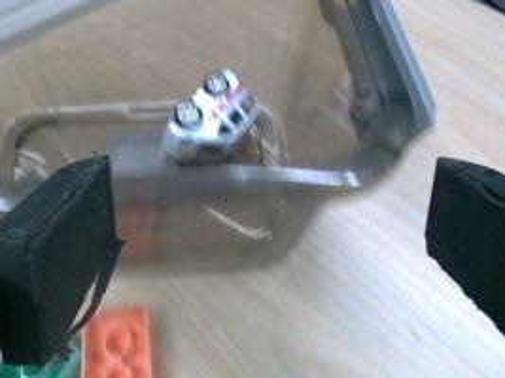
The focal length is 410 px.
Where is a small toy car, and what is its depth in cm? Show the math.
Position in the image: (212, 120)
Edge pixels: (176, 160), (247, 89)
Size in the image = √((247 - 176)² + (160 - 89)²) = 100 px
True size ≈ 6.2 cm
Distance = focal length · true size / size in the image = 410 · 6.2 / 100 = 25.4 cm
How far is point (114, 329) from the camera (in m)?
0.199
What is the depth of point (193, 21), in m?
0.361
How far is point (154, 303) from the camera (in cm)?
22.7
